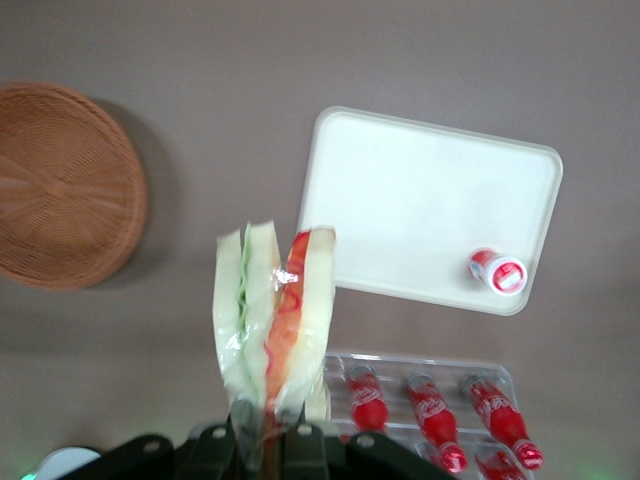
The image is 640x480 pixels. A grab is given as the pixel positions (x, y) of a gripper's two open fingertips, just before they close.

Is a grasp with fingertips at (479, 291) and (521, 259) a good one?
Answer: Yes

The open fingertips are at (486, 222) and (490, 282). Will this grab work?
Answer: No

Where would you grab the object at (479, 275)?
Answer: [[485, 294], [512, 249]]

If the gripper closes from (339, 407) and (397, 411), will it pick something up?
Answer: Yes

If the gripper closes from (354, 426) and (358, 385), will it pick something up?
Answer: Yes

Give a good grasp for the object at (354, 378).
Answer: [[343, 401], [395, 412]]

